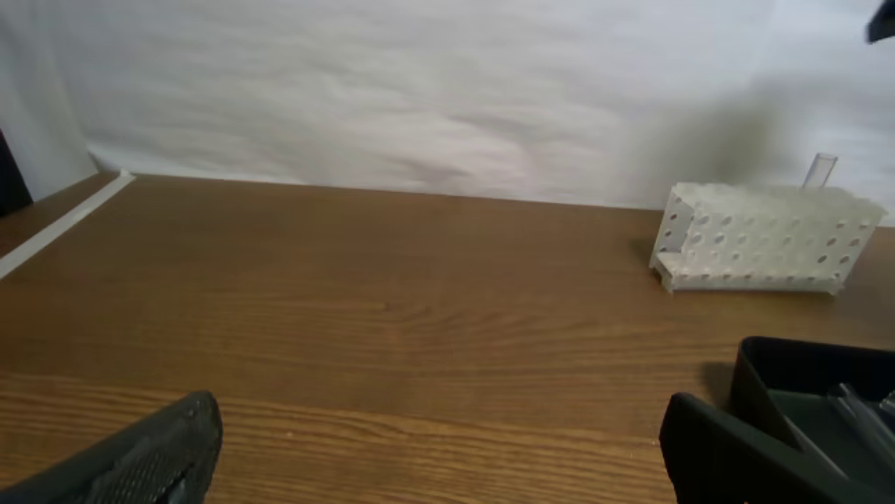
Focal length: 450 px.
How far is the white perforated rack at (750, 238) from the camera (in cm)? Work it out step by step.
Real size ≈ 9.9 cm
Edge pixels: (766, 289), (768, 188)
Apparent size = sqrt((768 - 766)^2 + (289 - 188)^2) = 101 px
Depth = focal length * real size / apparent size = 450 * 9.9 / 101 = 44.1 cm
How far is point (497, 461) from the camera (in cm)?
28.0
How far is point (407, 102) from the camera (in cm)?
58.8
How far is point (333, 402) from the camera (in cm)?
31.6
